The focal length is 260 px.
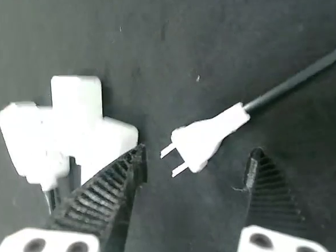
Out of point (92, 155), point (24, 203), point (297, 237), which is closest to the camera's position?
point (297, 237)

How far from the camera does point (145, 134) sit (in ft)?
0.55

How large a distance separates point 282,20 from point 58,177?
186 mm

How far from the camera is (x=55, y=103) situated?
178mm

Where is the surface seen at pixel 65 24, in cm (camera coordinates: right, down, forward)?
(-7.5, -7.5, 19.1)

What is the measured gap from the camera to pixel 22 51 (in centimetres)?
22.3

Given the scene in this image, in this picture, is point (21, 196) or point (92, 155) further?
point (21, 196)

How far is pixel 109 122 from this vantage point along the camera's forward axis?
6.71 inches

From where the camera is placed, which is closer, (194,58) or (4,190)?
(194,58)

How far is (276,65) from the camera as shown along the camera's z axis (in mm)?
122

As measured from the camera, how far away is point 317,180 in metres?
0.12

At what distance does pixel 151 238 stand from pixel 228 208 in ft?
0.21

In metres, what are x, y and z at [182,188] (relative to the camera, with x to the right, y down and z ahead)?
(0.009, 0.038, 0.160)

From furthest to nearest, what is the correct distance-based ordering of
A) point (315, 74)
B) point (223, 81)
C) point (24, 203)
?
point (24, 203) > point (223, 81) > point (315, 74)

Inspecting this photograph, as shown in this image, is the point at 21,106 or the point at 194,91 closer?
the point at 194,91

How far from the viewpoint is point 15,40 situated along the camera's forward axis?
0.740ft

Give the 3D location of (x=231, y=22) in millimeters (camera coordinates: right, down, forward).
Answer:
(32, -52, 130)

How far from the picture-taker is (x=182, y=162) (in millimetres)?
157

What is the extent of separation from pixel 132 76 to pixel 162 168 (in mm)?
62

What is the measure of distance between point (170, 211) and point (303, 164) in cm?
8.4

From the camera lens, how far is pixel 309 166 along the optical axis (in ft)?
0.40

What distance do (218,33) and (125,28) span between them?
0.205 ft

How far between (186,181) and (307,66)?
88mm
